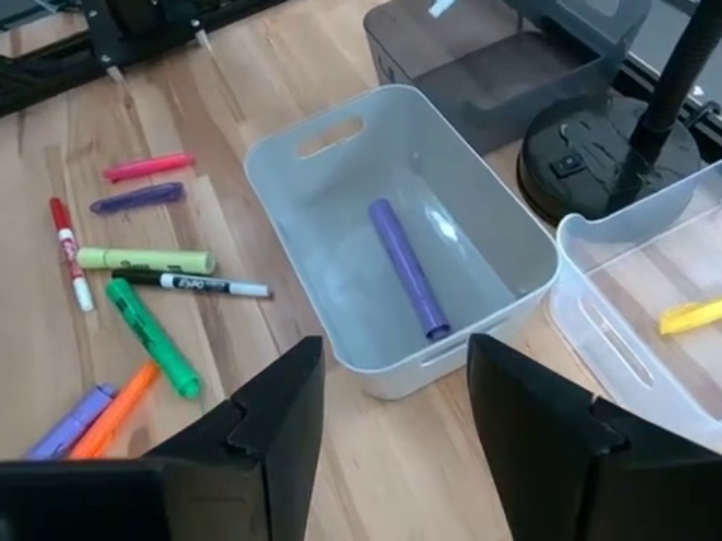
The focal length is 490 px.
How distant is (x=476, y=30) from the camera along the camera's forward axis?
50.6 cm

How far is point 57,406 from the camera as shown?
351 millimetres

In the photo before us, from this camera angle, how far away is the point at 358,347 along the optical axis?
34.0 cm

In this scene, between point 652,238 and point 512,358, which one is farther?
point 652,238

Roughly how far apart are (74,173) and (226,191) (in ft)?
0.56

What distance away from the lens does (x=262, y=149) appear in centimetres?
34.7

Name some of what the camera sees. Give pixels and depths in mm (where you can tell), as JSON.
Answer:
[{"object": "clear bin", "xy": [587, 338]}, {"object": "purple marker", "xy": [408, 266], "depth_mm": 351}]

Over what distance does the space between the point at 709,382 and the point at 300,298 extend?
0.902 ft

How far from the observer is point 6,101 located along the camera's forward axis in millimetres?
536

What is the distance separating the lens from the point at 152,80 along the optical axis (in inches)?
21.27

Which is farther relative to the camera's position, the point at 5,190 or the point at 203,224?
the point at 5,190

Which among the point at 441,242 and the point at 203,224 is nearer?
the point at 441,242

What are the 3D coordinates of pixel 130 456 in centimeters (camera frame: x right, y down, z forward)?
(-15.6, 12.6, 32.5)

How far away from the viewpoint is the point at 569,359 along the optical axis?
321 mm

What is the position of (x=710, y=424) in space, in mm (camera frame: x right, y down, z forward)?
(166, 73, 232)

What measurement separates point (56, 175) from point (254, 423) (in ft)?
1.70

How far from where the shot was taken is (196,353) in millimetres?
359

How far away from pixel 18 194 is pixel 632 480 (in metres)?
0.57
